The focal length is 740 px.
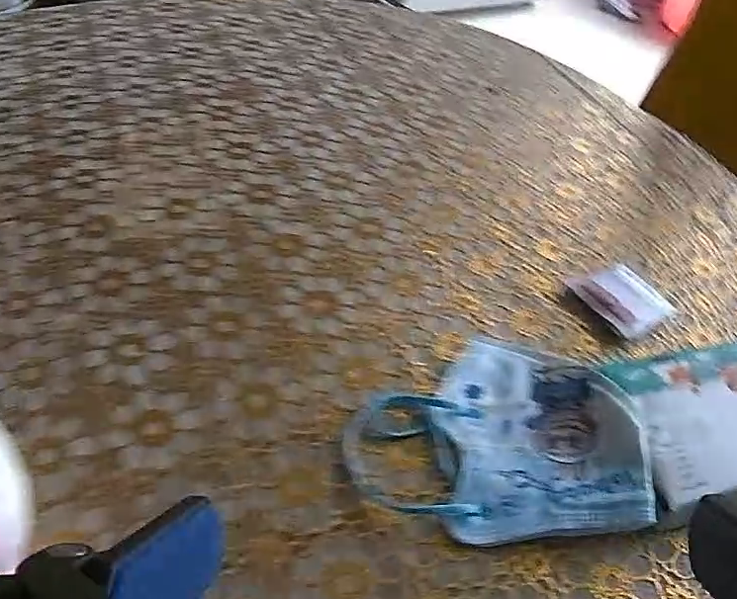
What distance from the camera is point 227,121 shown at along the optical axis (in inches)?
18.90

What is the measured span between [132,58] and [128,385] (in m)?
0.306

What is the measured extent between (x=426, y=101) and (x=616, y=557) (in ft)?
1.180

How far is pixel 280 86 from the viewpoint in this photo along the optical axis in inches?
20.46

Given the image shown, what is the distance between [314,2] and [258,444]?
46.2 cm

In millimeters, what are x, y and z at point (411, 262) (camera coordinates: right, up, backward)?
(23, 20, -407)

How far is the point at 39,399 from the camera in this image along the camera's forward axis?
309 millimetres

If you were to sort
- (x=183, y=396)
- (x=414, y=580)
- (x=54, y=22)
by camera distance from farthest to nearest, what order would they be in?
1. (x=54, y=22)
2. (x=183, y=396)
3. (x=414, y=580)

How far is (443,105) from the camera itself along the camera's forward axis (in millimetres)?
535

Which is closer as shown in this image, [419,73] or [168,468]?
[168,468]

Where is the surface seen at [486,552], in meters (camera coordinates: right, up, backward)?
(0.047, -0.103, -0.288)

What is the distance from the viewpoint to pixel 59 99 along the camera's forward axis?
18.72 inches

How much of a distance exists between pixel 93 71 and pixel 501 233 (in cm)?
31.9

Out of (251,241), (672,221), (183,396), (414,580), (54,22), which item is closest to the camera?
(414,580)

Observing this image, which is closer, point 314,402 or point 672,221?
point 314,402

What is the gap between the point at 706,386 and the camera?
0.335 m

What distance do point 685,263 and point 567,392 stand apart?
0.546ft

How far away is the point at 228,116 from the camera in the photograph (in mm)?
485

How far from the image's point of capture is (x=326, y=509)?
0.294 meters

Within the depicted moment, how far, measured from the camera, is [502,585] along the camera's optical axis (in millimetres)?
277

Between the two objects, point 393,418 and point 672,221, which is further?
point 672,221

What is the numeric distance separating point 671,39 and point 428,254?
7.206ft

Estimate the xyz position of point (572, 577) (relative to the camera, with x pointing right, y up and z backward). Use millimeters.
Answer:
(83, -115, -284)
